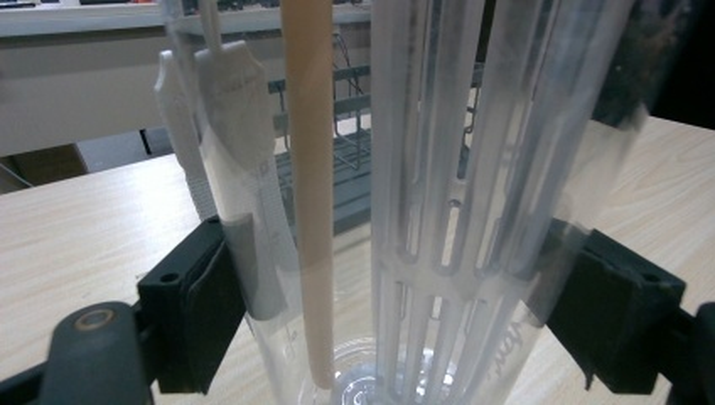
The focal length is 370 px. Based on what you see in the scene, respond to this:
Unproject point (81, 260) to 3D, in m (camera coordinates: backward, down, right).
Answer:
(-0.264, 0.042, -0.200)

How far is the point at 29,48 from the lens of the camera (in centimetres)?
115.8

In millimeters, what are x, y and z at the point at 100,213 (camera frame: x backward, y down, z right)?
(-318, 9, -225)

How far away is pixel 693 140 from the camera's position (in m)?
0.431

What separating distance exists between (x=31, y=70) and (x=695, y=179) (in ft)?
5.490

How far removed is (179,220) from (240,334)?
5.66 inches

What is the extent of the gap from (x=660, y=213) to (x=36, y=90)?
165.9 centimetres

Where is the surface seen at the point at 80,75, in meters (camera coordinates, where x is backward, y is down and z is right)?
(-1.257, -0.443, -0.962)

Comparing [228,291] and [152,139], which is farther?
[152,139]

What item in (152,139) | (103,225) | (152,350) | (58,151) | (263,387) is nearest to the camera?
(152,350)

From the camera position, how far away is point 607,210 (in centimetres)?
30.9

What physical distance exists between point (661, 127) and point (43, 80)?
1.654m

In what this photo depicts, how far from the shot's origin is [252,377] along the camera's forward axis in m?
0.184

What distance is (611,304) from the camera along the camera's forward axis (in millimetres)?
69

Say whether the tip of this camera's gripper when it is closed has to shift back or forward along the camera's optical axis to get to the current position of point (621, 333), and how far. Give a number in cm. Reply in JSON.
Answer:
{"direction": "back", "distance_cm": 4.6}

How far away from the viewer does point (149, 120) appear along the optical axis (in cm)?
144.3

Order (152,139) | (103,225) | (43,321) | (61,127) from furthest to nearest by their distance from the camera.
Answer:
1. (152,139)
2. (61,127)
3. (103,225)
4. (43,321)

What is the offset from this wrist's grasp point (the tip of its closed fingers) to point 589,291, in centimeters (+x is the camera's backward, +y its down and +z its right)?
(3.9, 1.1, 3.8)

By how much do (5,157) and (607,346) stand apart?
6.277 ft

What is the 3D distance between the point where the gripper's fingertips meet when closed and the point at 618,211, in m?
0.286

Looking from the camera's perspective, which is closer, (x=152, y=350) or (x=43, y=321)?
(x=152, y=350)

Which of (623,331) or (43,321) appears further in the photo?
(43,321)

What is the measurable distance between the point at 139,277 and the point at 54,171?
5.811ft

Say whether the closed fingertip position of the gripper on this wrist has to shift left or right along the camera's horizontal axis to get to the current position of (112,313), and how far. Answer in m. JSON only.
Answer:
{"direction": "left", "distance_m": 0.052}

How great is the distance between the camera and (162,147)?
2.007 m

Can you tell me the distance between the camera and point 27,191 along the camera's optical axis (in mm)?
355

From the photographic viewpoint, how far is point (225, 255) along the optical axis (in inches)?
3.18
